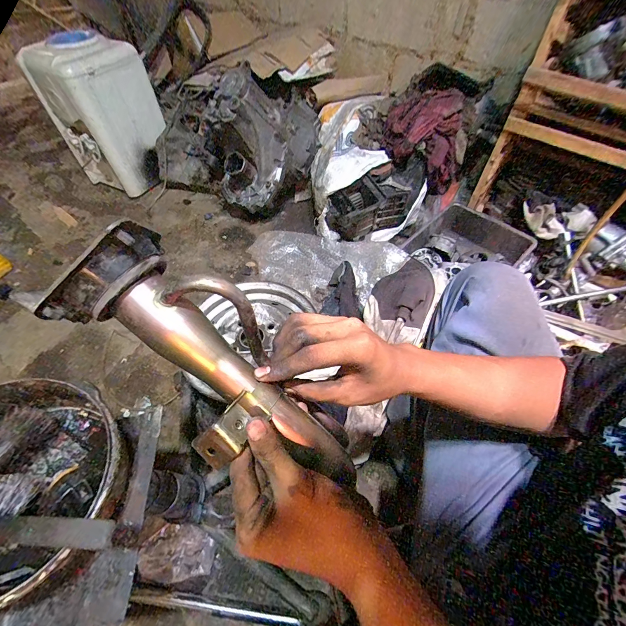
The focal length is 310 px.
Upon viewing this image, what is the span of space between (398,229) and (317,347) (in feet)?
3.273

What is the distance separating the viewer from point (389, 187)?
1035 mm

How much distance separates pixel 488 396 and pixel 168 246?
3.768 feet

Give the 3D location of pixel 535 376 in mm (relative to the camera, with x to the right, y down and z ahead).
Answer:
(248, 70, 344)

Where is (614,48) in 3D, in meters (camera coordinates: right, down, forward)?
(0.676, -0.592, 0.684)

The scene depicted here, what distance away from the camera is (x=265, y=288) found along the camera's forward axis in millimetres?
892

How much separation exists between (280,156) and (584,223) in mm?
979

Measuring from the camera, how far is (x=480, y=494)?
39.1 cm

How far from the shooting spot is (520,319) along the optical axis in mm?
430

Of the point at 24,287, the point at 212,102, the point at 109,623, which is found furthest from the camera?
the point at 24,287

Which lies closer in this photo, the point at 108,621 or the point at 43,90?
the point at 108,621

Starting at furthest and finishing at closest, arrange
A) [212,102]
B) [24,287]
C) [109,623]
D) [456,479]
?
1. [24,287]
2. [212,102]
3. [456,479]
4. [109,623]

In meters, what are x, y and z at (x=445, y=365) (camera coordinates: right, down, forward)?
(0.140, 0.056, 0.325)

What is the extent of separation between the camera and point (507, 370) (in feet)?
1.133

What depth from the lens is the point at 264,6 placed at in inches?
53.78

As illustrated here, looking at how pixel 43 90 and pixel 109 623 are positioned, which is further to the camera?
pixel 43 90

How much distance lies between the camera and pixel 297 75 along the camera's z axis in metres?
1.184

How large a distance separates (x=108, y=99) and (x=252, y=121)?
0.554 metres

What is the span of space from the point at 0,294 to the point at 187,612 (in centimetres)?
112.3

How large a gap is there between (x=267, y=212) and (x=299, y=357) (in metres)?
1.020

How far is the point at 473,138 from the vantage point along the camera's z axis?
40.40 inches

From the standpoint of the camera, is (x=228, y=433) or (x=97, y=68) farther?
(x=97, y=68)

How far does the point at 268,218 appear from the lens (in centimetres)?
125.0
